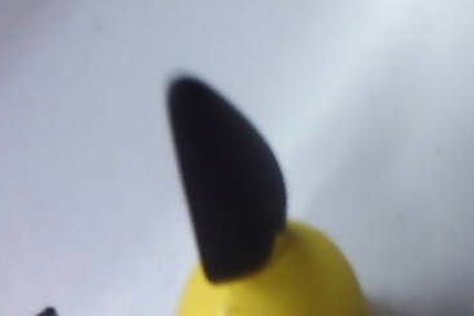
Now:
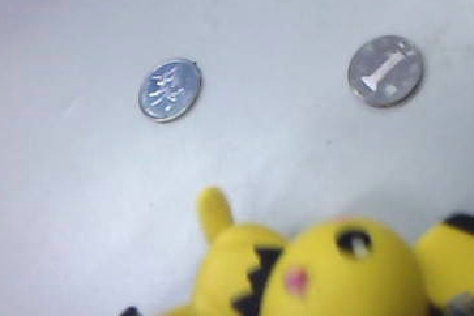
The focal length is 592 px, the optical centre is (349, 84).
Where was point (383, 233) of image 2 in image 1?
out of view
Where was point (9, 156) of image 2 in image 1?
out of view
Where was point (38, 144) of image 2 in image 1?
out of view
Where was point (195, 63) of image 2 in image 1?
out of view
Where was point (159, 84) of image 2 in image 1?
out of view
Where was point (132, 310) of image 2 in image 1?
on the gripper
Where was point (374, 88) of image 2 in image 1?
out of view
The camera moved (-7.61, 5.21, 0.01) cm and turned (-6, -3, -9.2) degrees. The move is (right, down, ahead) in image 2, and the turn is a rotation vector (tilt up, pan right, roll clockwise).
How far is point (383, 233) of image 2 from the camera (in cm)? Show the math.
Match in image 1: out of view, so can't triangulate
Depth: about 10.8 cm
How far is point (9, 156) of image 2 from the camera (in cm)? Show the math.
Match in image 1: out of view, so can't triangulate
Depth: about 17.4 cm
